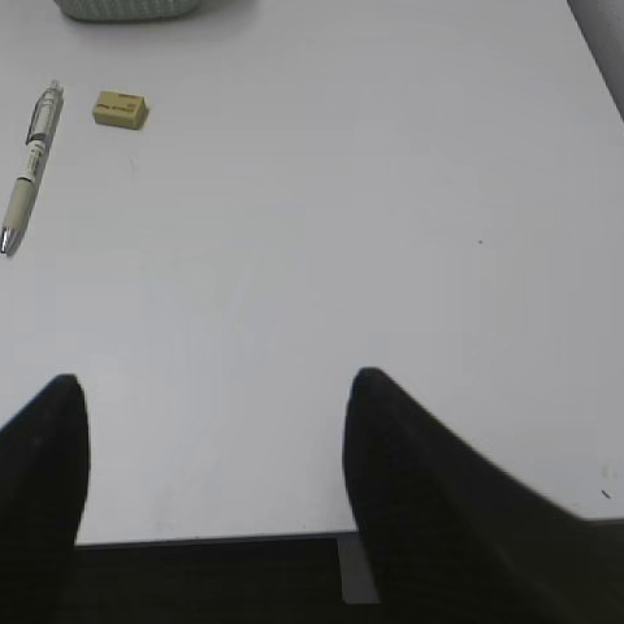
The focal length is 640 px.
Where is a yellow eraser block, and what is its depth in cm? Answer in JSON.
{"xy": [116, 109], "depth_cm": 42.9}
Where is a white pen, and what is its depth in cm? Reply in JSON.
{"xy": [47, 109], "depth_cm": 44.5}
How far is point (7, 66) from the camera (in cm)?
47.3
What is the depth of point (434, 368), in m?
0.33
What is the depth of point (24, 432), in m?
0.10
